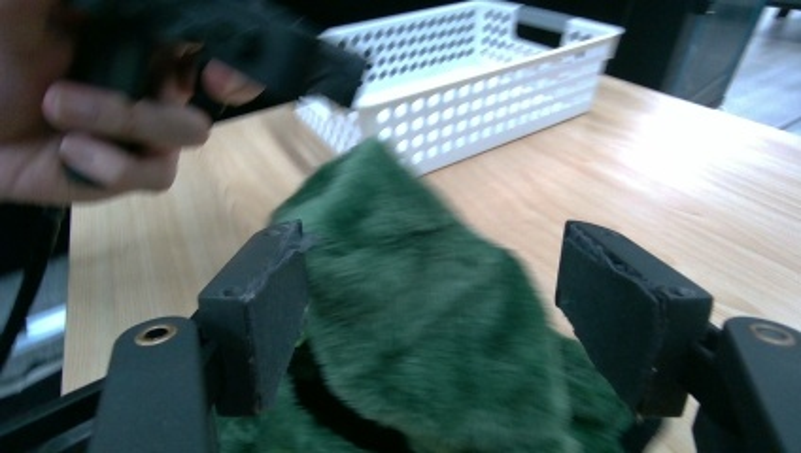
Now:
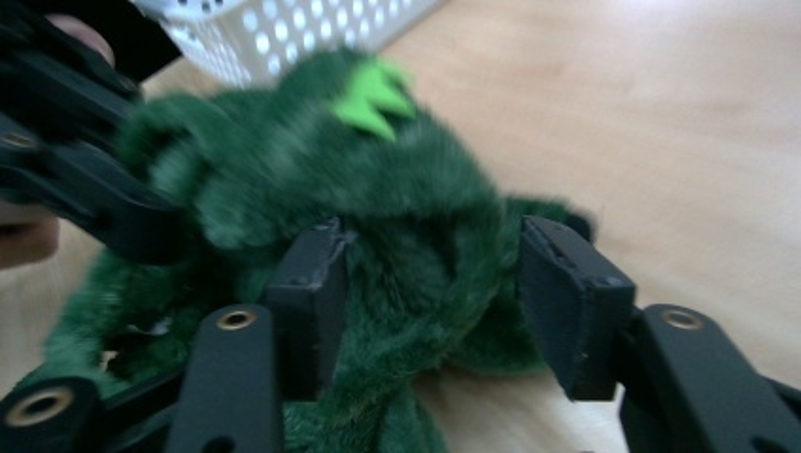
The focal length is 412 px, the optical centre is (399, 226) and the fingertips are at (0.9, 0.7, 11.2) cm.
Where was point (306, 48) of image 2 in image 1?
[414, 144]
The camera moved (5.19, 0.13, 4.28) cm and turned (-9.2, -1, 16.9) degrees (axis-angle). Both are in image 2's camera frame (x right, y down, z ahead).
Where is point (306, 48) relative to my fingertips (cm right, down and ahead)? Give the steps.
In image 1: (414, 144)
Lens distortion: small
Without the rotation = (414, 144) rotated by (9.2, 1, -16.9) degrees = (386, 71)
Parallax in x = 386 - 306 = 80 px
Pixels from centre = 386 - 399 = -13 px
Depth = (focal length * move right - pixels from centre * move ahead) / parallax = (412 * 5.19 - (-13) * 4.28) / 80 = (2138.28 - (-55.64)) / 80 = 2193.92 / 80 = 27.4 cm
Right of the camera = (x - centre x) * depth / focal length = (306 - 399) * 27.4 / 412 = -6.2 cm
Down from the camera = (y - centre y) * depth / focal length = (48 - 226) * 27.4 / 412 = -11.8 cm
Offset = (right, down, depth) - fingertips = (-6.2, -11.8, 27.4) - (0.9, 0.7, 11.2) = (-7.1, -12.5, 16.2) cm
Between the fingers? no
